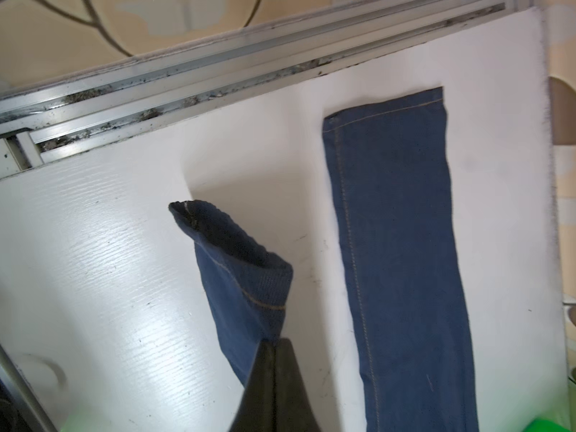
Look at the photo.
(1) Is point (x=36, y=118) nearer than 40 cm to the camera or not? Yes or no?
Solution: Yes.
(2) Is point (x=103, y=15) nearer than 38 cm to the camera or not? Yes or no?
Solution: Yes.
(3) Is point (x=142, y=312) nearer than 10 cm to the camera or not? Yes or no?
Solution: No.
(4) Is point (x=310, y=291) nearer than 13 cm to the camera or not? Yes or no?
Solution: No.
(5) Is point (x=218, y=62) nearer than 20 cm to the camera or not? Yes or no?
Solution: No.
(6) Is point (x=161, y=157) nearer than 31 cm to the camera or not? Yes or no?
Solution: Yes.
